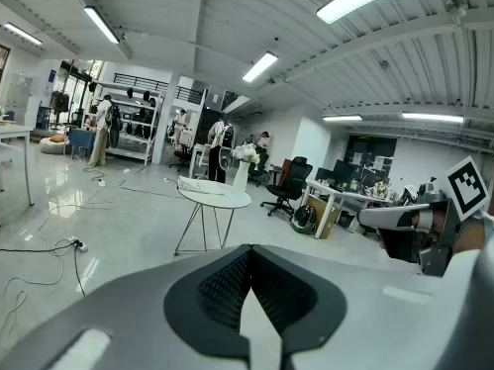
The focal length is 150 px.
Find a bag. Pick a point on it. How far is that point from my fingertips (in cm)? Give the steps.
Where the fingertips would meet: at (260, 240), depth ~ 11.0 cm
Bag: at (304, 218), depth ~ 206.1 cm
Ahead = object depth - fingertip depth = 206.1 - 11.0 = 195.1 cm
Right of the fingertips ~ 77.8 cm
Down from the fingertips ~ 62.1 cm
Total distance = sqrt(ahead**2 + right**2 + down**2) = sqrt(195.1**2 + 77.8**2 + 62.1**2) = 219.0 cm
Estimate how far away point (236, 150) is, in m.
1.013
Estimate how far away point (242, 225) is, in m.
1.920
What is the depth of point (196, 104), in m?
6.328
